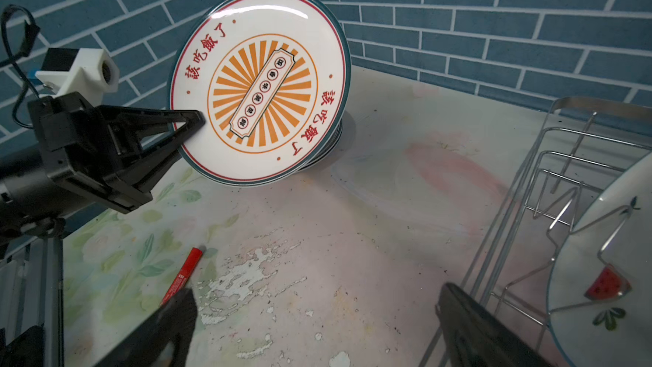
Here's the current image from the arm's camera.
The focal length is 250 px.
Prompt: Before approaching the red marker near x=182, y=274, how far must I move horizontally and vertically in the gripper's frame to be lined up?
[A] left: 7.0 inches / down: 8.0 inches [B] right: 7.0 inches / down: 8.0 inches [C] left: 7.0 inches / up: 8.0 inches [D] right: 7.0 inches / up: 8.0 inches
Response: [A]

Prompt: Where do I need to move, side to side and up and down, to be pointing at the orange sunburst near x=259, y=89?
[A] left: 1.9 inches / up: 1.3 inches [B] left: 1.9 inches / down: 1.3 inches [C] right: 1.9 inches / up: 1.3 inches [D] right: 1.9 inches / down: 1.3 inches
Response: [A]

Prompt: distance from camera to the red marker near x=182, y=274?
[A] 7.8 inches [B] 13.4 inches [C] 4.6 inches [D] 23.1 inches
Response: [B]

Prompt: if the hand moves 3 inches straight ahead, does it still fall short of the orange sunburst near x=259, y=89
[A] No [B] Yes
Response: [B]

